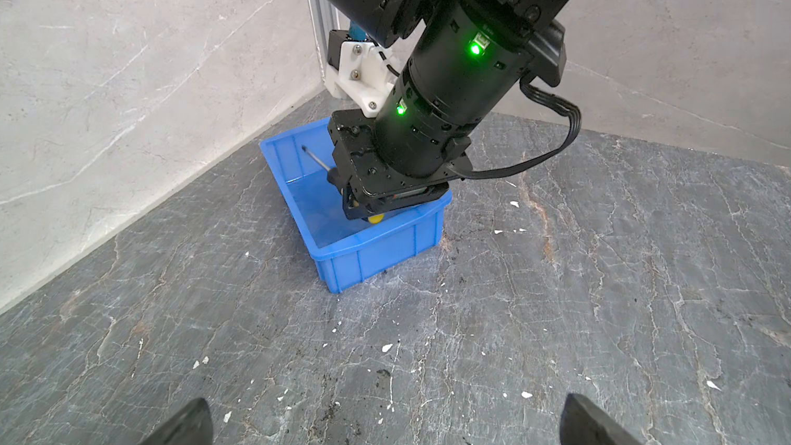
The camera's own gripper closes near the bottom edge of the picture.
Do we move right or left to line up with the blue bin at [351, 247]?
left
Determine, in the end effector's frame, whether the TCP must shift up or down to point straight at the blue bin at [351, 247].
down
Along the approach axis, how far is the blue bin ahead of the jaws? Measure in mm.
189 millimeters
